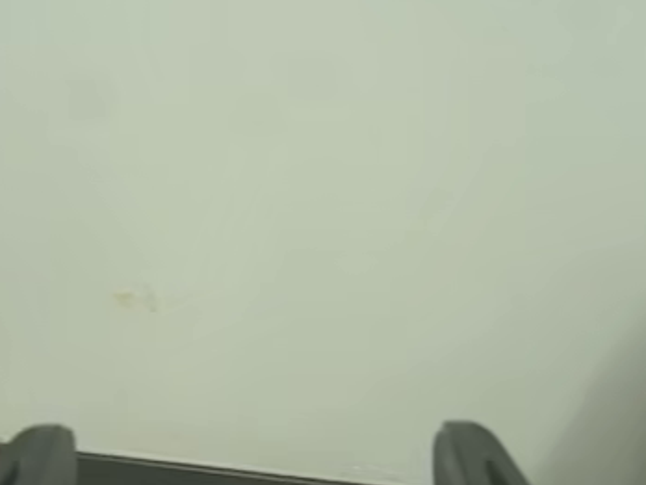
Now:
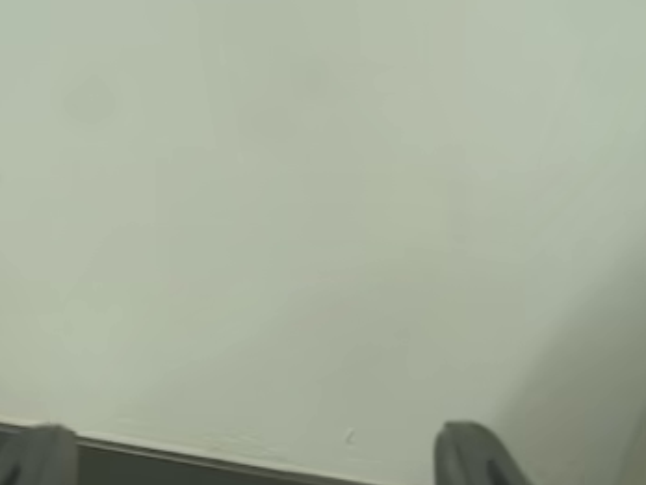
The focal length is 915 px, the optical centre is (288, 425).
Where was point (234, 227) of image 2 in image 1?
[357, 322]
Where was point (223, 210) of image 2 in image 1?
[349, 312]
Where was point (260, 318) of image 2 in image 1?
[378, 381]
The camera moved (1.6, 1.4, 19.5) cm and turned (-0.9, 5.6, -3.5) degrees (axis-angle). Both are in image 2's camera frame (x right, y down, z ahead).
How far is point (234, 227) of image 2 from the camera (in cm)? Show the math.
In image 1: (357, 322)
Lens distortion: small
Without the rotation = (357, 322) rotated by (0.9, -5.6, 3.5) degrees = (274, 309)
Parallax in y = 309 - 227 = 82 px
Pixels from centre = 309 - 425 = -116 px
Depth = (focal length * move down - pixels from centre * move ahead) / parallax = (915 * 1.4 - (-116) * 19.5) / 82 = (1281 - (-2262)) / 82 = 3543 / 82 = 43.2 cm
